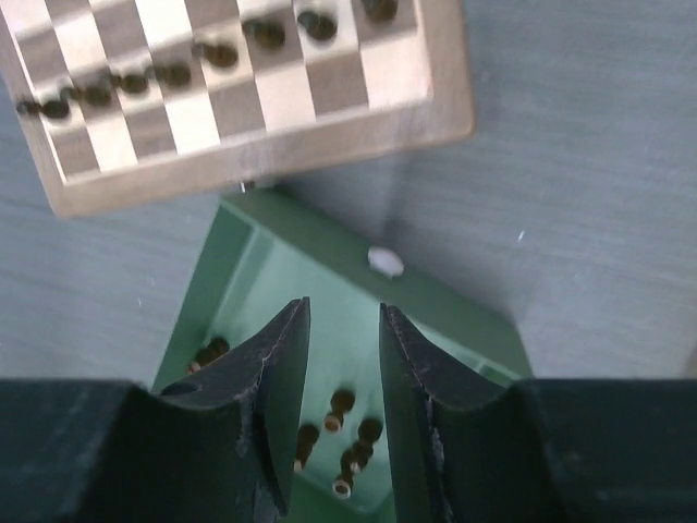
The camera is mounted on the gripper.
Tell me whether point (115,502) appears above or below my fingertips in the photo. below
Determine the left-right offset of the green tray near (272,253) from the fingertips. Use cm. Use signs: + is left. 5.0
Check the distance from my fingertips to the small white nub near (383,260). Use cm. 8.8
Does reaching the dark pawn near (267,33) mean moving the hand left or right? left
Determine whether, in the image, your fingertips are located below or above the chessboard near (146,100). below
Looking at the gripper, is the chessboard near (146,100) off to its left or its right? left
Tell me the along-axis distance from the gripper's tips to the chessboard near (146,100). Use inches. 6.1
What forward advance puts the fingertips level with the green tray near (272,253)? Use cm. 10.7
